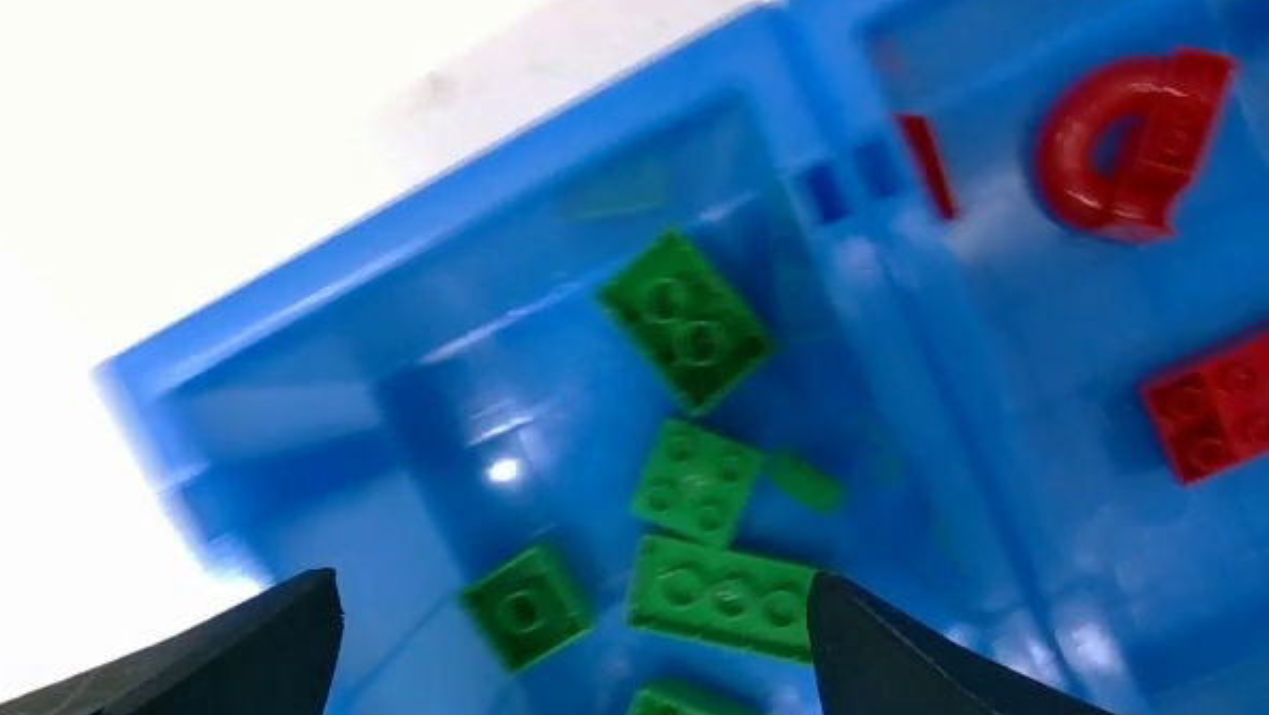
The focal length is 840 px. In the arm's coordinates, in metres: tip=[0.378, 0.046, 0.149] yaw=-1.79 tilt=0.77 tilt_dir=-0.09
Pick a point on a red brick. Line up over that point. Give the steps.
Red brick: pixel (1210, 416)
Going straight down, the gripper lands at: (631, 507)
Error right in the image ≈ 0.168 m
Error up in the image ≈ 0.028 m
Image right, in the arm's axes = (cos(yaw), sin(yaw)) = (cos(-1.79), sin(-1.79)) = (-0.217, -0.976)
Image up, in the arm's axes = (-sin(yaw), cos(yaw)) = (0.976, -0.217)
Move = error right × image right + error up × image up = 0.168 × (-0.217, -0.976) + 0.028 × (0.976, -0.217) = (-0.009, -0.170) m
New position = tip + move = (0.378, 0.046) + (-0.009, -0.170) = (0.369, -0.124) m
Distance to move = √((-0.009)² + (-0.170)²) = 0.170 m
Lined up to begin with (within 0.02 m)? 0.170 ≥ 0.02, so no
